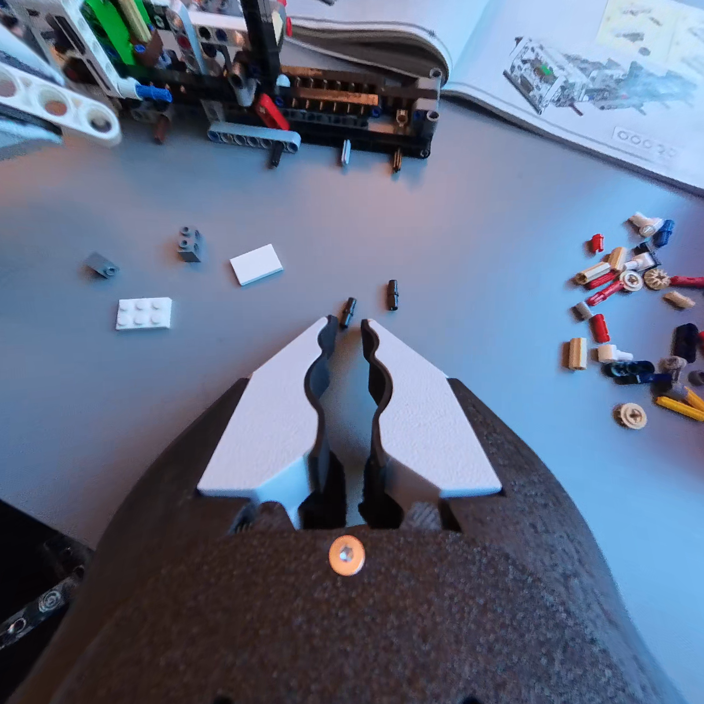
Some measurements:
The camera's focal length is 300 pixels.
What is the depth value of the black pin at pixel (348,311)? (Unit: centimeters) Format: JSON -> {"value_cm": 15.4}
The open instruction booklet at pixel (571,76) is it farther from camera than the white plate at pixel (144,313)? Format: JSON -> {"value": true}
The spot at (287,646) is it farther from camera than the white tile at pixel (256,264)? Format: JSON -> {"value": false}
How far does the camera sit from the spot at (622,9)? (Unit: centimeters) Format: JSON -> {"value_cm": 22.7}
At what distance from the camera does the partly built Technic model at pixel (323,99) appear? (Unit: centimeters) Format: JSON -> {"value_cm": 16.8}
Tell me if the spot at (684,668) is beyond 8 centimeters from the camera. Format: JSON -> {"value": true}
